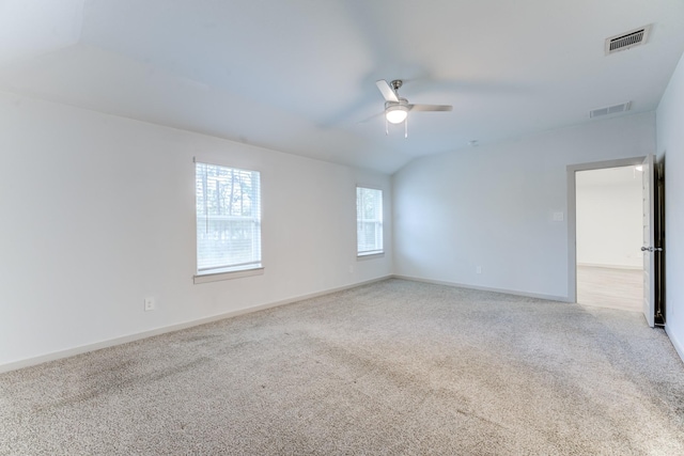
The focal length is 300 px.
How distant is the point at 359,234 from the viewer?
240 inches

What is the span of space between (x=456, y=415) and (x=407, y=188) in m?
5.06

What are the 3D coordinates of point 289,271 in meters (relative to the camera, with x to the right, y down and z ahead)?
(-0.84, 0.70, 4.79)

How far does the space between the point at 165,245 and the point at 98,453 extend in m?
2.24

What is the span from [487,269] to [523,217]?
109 cm

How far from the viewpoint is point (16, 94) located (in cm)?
261

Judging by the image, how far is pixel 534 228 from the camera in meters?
4.89

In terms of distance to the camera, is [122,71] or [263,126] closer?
[122,71]

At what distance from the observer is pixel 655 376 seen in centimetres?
238

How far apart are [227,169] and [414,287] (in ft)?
12.8

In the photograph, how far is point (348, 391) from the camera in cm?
220

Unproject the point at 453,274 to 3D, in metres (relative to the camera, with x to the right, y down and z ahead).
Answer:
(2.16, 0.91, 5.85)

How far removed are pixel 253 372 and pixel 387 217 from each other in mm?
4752

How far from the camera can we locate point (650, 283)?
3.48 metres

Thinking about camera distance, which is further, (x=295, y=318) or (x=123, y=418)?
(x=295, y=318)

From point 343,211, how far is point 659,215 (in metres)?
4.31

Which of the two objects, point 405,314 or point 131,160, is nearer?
point 131,160

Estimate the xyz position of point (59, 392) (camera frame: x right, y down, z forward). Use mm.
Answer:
(-2083, 1213, 2225)

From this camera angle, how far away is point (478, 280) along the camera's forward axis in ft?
18.2

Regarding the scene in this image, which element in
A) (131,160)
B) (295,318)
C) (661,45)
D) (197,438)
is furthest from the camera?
(295,318)

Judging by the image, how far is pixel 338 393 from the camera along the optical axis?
7.14 ft

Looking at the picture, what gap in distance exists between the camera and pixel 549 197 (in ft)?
15.6

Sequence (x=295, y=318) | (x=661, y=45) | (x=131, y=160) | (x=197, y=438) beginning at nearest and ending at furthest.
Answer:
(x=197, y=438)
(x=661, y=45)
(x=131, y=160)
(x=295, y=318)
